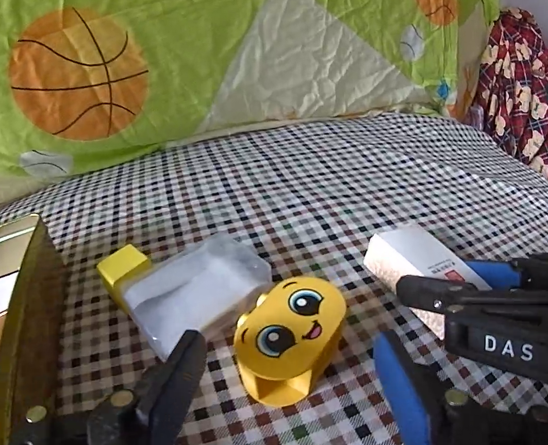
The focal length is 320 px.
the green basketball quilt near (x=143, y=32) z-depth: 27.0cm.
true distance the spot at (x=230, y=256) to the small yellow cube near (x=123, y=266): 6.6cm.
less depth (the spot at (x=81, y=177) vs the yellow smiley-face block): The yellow smiley-face block.
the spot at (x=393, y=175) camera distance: 32.3cm.
